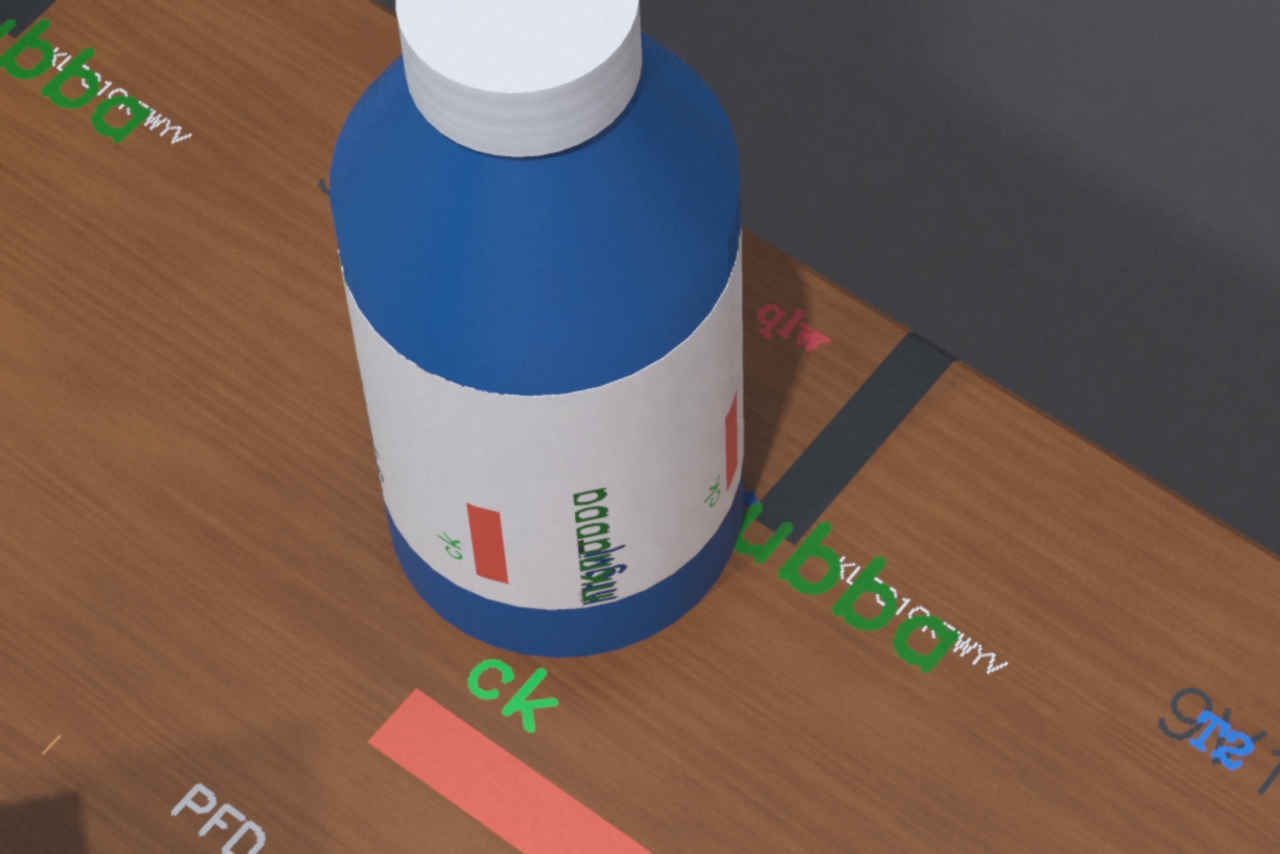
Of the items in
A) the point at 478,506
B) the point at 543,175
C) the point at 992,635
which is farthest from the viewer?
the point at 992,635

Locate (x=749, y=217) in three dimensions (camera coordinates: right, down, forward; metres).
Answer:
(0.034, -0.064, 1.078)

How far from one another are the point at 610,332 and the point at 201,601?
0.350 ft

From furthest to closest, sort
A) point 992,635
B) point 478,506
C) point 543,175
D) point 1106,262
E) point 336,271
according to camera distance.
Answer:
point 1106,262 → point 336,271 → point 992,635 → point 478,506 → point 543,175

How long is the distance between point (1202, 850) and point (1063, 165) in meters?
0.463

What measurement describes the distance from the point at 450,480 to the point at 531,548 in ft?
0.057

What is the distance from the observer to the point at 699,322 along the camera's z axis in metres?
0.465

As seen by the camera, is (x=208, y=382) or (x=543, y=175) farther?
(x=208, y=382)

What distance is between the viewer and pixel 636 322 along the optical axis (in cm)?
45.2

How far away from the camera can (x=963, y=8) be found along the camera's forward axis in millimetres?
922

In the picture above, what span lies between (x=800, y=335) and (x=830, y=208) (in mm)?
495

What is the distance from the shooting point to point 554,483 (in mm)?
479

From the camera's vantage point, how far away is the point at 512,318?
0.448 metres

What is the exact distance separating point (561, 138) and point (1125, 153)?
1.665ft

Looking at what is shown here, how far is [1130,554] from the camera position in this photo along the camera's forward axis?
20.80 inches

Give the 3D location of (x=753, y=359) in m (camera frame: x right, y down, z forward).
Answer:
(0.018, -0.011, 0.549)

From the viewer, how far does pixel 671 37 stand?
40.59 inches

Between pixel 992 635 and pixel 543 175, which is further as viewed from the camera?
pixel 992 635

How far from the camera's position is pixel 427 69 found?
0.429 metres

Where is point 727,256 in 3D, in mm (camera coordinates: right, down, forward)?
(12, -23, 464)

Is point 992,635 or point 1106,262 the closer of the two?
point 992,635

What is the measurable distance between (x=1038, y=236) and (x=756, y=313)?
43.7 cm

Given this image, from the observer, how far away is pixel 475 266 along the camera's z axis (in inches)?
17.56
